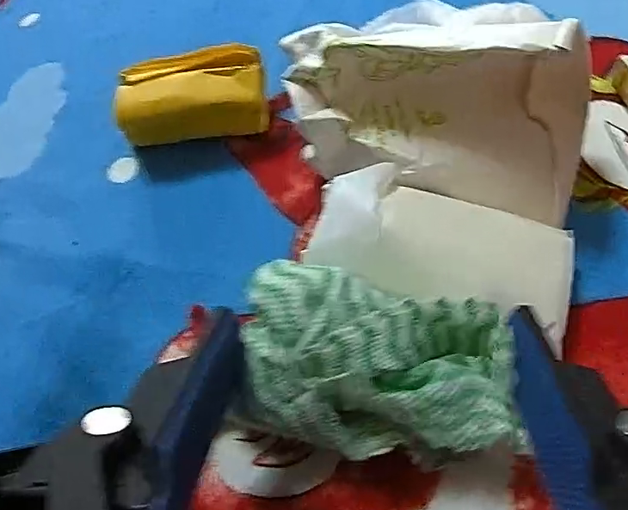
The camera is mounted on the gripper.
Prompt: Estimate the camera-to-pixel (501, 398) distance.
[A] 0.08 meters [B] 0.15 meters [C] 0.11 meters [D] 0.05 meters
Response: C

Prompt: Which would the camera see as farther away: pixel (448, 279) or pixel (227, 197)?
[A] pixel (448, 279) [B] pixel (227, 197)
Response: B

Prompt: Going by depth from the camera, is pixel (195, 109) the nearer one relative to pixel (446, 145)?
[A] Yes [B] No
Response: B

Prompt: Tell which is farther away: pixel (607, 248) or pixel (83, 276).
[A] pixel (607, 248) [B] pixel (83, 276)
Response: B

